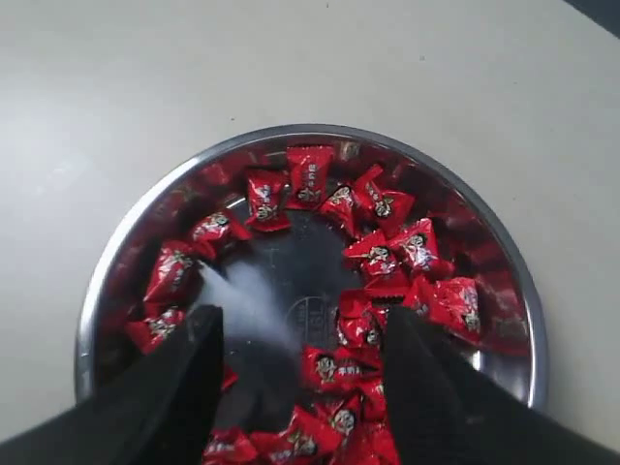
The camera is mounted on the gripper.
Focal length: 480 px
the surface at column 263, row 357 to the steel bowl at pixel column 114, row 263 straight line = 9.4 centimetres.
more remote of the steel bowl at pixel column 114, row 263 and the surface at column 448, row 83 = The surface at column 448, row 83.
the surface at column 429, row 428 z distance from camera = 8.5 centimetres.
the surface at column 380, row 401 depth from viewpoint = 23.7 centimetres.
